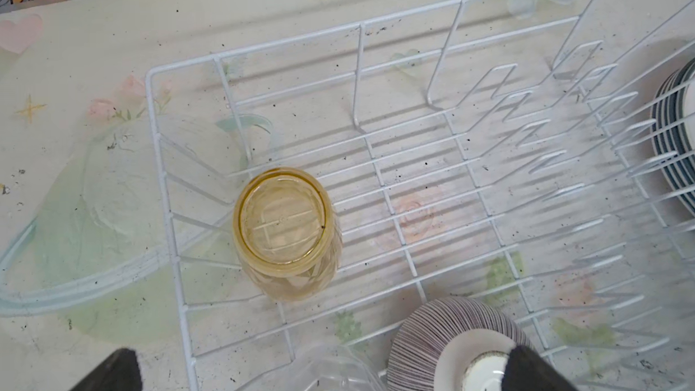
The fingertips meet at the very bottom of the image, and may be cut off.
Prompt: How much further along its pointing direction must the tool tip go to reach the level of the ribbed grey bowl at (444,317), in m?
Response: Estimated 0.128 m.

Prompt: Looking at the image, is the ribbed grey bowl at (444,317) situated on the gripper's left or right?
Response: Should be right.

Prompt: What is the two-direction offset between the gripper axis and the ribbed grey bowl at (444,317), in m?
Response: It's 0.087 m right and 0.126 m down.

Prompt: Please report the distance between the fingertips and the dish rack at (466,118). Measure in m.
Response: 0.339 m, roughly.

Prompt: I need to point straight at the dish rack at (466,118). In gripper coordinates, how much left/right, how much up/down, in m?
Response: It's 0.151 m right and 0.053 m down in the gripper's frame.

